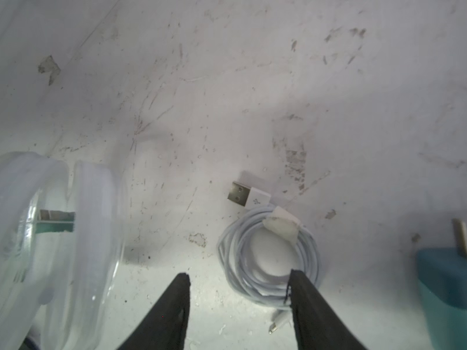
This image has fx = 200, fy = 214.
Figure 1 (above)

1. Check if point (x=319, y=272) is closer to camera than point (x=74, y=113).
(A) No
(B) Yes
(B)
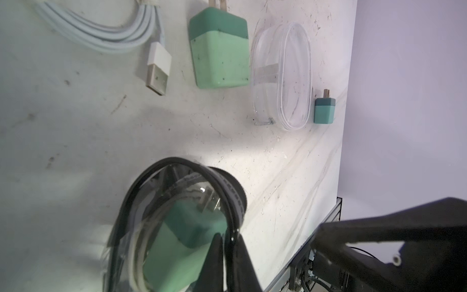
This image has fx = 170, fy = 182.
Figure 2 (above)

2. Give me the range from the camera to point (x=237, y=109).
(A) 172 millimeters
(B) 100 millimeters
(A)
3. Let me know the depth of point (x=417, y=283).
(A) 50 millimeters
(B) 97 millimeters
(B)
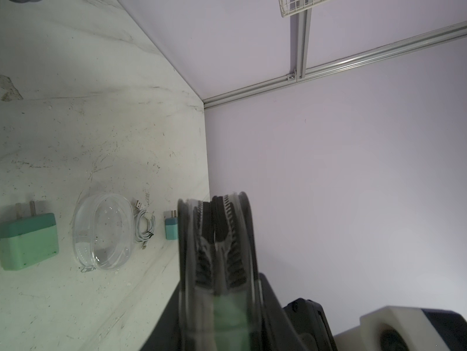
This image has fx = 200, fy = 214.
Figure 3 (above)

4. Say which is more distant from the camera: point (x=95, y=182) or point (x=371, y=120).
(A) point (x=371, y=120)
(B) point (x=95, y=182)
(A)
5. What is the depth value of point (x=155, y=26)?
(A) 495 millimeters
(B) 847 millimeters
(A)
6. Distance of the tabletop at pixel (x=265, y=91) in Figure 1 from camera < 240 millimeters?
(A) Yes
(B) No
(A)
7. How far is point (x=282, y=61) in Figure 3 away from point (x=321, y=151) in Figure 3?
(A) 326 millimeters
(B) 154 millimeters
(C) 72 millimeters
(A)
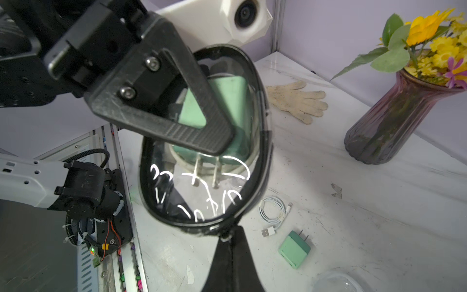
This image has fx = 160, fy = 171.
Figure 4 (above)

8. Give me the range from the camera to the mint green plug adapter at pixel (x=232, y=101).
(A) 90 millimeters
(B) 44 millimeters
(A)
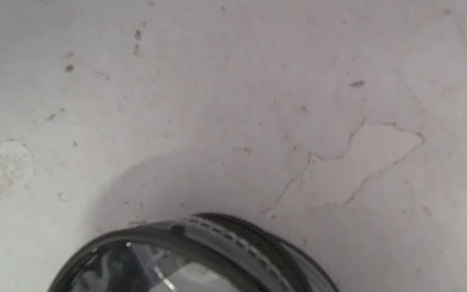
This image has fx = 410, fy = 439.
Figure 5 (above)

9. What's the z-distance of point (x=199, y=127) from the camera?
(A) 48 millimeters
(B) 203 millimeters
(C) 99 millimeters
(C)
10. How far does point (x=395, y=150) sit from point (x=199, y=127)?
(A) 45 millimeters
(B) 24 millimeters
(A)
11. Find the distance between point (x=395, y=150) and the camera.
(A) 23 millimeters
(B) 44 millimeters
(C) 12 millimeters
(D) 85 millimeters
(D)
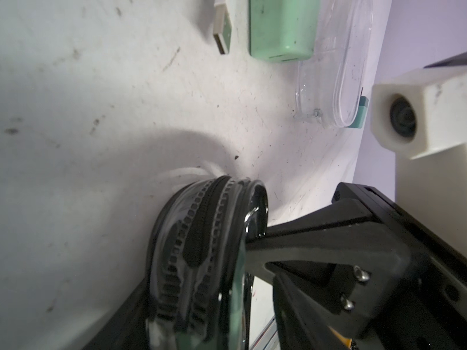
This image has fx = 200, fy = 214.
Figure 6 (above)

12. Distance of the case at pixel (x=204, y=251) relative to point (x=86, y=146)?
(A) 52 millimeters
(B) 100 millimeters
(A)
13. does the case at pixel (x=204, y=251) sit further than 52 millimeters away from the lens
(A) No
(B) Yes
(B)
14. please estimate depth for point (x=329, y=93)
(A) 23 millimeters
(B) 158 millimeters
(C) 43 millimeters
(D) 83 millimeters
(B)
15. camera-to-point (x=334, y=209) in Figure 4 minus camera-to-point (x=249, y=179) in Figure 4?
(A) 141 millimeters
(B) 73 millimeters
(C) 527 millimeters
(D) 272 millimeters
(D)
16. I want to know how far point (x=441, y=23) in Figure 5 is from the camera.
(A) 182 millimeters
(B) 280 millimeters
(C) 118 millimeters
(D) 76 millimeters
(D)
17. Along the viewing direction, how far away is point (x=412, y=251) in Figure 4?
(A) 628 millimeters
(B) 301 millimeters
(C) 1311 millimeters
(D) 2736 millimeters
(B)
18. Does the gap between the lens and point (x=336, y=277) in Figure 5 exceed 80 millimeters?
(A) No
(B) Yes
(B)
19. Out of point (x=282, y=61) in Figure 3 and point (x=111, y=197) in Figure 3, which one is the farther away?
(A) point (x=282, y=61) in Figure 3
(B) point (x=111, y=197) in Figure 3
(A)
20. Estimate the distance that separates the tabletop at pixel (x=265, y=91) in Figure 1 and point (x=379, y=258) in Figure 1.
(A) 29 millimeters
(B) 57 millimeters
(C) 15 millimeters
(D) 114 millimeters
(D)
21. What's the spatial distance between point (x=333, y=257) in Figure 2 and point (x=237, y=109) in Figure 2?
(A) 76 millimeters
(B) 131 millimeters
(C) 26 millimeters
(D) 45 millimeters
(B)
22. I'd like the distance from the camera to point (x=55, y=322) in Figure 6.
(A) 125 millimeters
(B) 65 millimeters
(B)
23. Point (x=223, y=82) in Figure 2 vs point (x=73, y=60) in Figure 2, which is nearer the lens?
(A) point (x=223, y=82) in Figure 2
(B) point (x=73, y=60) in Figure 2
(B)
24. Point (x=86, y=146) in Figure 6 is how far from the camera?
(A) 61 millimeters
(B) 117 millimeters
(A)
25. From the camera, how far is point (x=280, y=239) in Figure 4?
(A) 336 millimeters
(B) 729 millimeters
(A)
